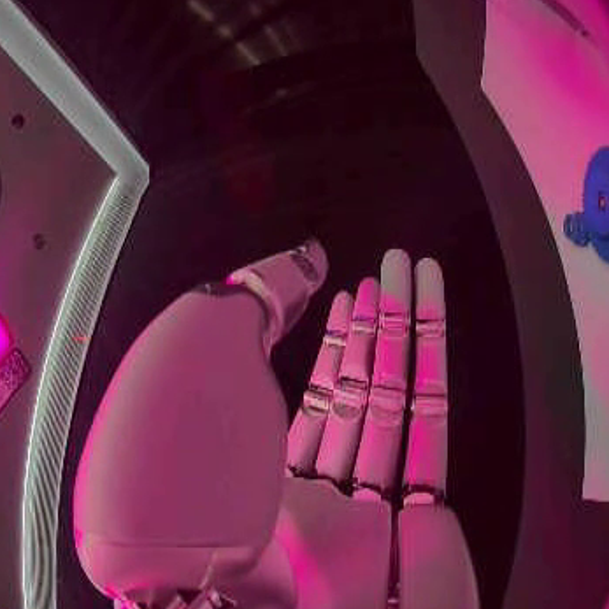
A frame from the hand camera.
The scene depth at the spot at [241, 127] is 1211 millimeters.
A string stretched from the spot at [109, 246] to the spot at [192, 155] would measure 701 millimeters.
Between the spot at [311, 109] and the spot at [239, 236], the one lying at greater depth is the spot at [311, 109].
Of the two, the spot at [109, 246] and the spot at [65, 350], the farther is the spot at [109, 246].
